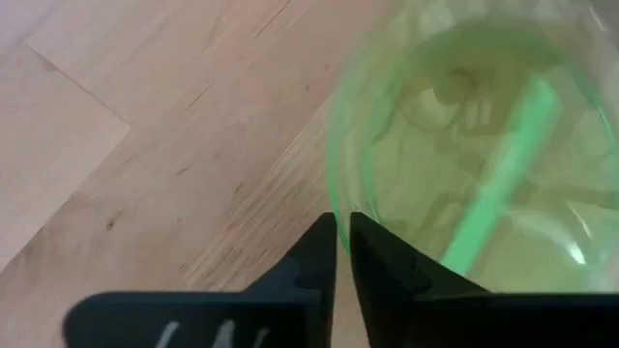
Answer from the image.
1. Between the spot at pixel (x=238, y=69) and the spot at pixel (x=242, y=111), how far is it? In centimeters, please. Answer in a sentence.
A string stretched from the spot at pixel (x=242, y=111) to the spot at pixel (x=238, y=69) would measure 1.6 cm.
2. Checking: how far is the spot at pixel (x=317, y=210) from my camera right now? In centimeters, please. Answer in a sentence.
In this image, the depth of the spot at pixel (x=317, y=210) is roughly 11.9 cm.
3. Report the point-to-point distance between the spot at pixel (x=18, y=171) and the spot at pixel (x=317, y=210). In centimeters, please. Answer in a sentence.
Measured in 3D, the distance from the spot at pixel (x=18, y=171) to the spot at pixel (x=317, y=210) is 10.3 cm.
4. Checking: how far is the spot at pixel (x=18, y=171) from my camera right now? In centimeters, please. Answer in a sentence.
The z-distance from the camera to the spot at pixel (x=18, y=171) is 10.4 cm.
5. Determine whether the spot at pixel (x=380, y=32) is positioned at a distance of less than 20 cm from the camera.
Yes
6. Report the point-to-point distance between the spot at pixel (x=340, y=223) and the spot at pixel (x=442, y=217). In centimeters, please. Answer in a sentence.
In the real scene, the spot at pixel (x=340, y=223) and the spot at pixel (x=442, y=217) are separated by 4.3 cm, point to point.
